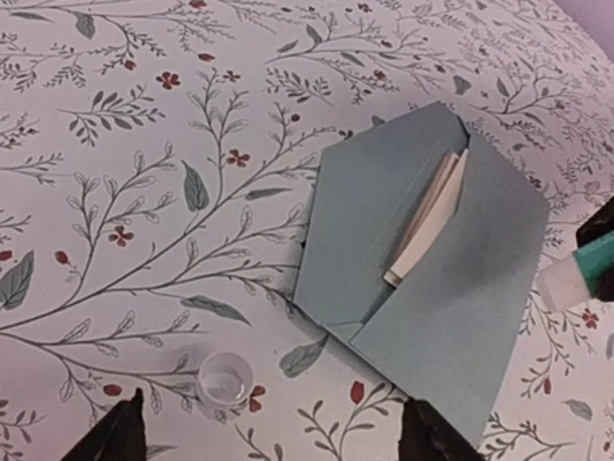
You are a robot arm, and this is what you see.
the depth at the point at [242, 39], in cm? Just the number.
33.6

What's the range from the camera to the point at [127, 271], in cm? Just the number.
21.7

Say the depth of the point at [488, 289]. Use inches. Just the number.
10.6

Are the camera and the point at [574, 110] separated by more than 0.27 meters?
Yes.

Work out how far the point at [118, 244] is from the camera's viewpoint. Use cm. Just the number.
22.2

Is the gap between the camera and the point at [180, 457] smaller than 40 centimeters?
Yes.

